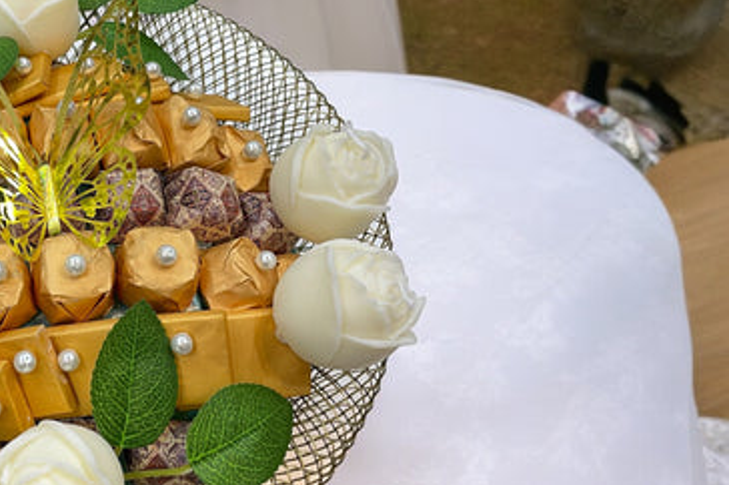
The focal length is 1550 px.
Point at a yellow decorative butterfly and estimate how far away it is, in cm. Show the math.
Pixel: (75, 143)
Edges: (39, 253), (79, 37)
Size in the image = sqrt((79 - 39)^2 + (253 - 37)^2) = 220 px
Actual size ≈ 9.0 cm
Depth = focal length * actual size / size in the image = 1550 * 9.0 / 220 = 63.4 cm
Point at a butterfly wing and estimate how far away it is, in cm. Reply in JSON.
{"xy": [101, 125], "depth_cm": 64.8}
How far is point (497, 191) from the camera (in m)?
0.85
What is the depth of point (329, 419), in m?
0.65
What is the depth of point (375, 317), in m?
0.58
